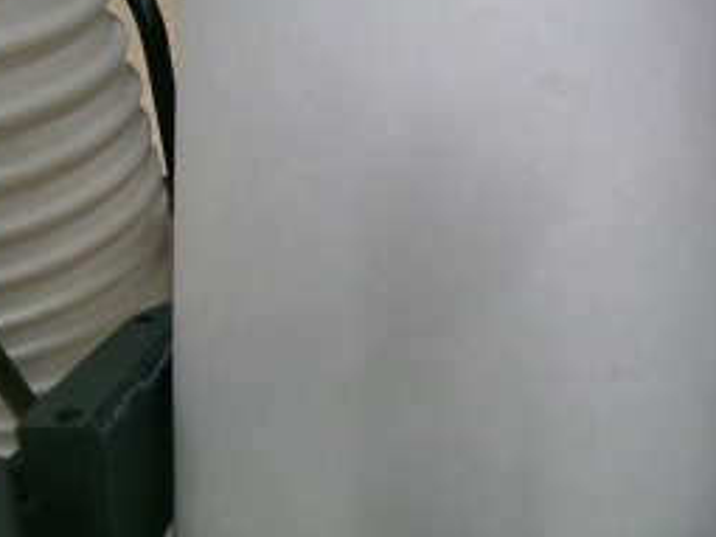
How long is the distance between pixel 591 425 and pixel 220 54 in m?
0.051

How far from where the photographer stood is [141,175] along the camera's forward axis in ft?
0.544

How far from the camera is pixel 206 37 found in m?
0.065

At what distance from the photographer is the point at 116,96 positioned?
0.494ft

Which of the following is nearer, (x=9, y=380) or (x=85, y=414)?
(x=85, y=414)

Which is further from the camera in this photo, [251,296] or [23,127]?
[23,127]

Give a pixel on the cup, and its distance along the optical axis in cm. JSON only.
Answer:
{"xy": [453, 307], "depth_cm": 5.3}

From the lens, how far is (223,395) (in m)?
0.063

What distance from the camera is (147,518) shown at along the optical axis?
0.071 m

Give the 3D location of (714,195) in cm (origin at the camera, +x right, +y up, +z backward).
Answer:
(3.6, 0.7, -6.0)

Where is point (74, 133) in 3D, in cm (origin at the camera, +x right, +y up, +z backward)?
(-6.3, 3.0, -13.9)

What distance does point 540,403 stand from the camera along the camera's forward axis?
0.053 meters

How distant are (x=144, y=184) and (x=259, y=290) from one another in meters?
0.120

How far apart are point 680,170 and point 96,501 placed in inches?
2.63

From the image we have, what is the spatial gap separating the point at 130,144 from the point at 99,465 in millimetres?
115

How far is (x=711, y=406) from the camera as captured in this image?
59 millimetres

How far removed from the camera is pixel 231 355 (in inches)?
2.45

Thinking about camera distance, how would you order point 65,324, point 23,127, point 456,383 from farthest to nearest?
point 65,324 → point 23,127 → point 456,383
